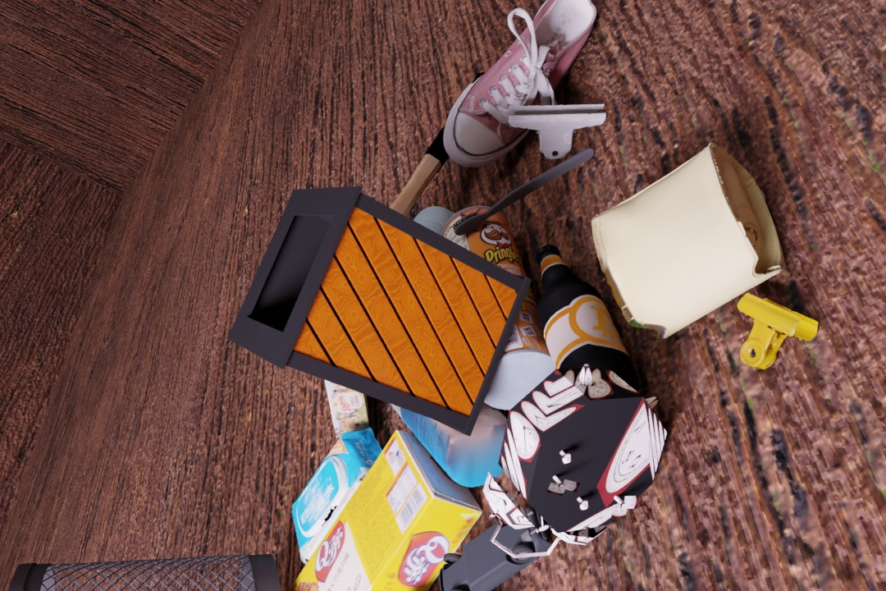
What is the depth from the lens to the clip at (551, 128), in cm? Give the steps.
Opposite edges: (508, 121), (605, 119)
True size across the line of sight ≈ 10.3 cm
Apparent size = √((605 − 508)² + (121 − 119)²) = 97 px
Focal length ≈ 750 px
Distance from the camera = focal length × true size ÷ apparent size = 750 × 10.3 ÷ 97 = 79.6 cm
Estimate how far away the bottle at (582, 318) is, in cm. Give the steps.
Opposite edges: (542, 247), (636, 390)
True size across the line of sight ≈ 14.8 cm
Apparent size = √((636 − 542)² + (390 − 247)²) = 171 px
Distance from the camera = focal length × true size ÷ apparent size = 750 × 14.8 ÷ 171 = 64.9 cm
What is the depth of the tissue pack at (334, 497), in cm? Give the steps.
Opposite edges: (372, 429), (297, 541)
True size across the line of sight ≈ 14.4 cm
Apparent size = √((372 − 297)² + (541 − 429)²) = 135 px
Distance from the camera = focal length × true size ÷ apparent size = 750 × 14.4 ÷ 135 = 80.0 cm
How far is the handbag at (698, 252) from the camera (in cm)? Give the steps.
Opposite edges: (607, 284), (763, 194)
True size across the line of sight ≈ 13.8 cm
Apparent size = √((763 − 607)² + (284 − 194)²) = 180 px
Distance from the camera = focal length × true size ÷ apparent size = 750 × 13.8 ÷ 180 = 57.5 cm
